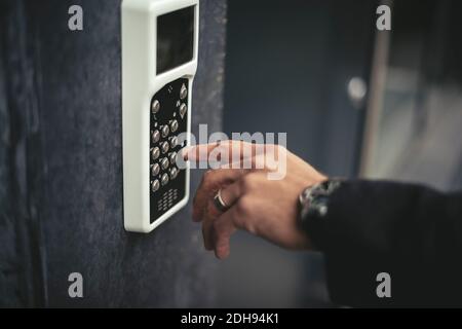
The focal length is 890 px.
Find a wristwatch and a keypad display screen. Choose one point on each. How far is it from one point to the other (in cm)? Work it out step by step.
Wristwatch: at (316, 207), depth ≈ 94.7 cm
Keypad display screen: at (175, 39), depth ≈ 97.5 cm
Gap across the image ≈ 23.8 cm
Depth gap = 97.5 − 94.7 = 2.8 cm
Distance = √(gap across the image² + depth gap²) = √(23.8² + 2.8²) = 24.0 cm
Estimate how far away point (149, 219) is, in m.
1.000
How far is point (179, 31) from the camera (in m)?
0.981
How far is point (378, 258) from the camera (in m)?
0.930
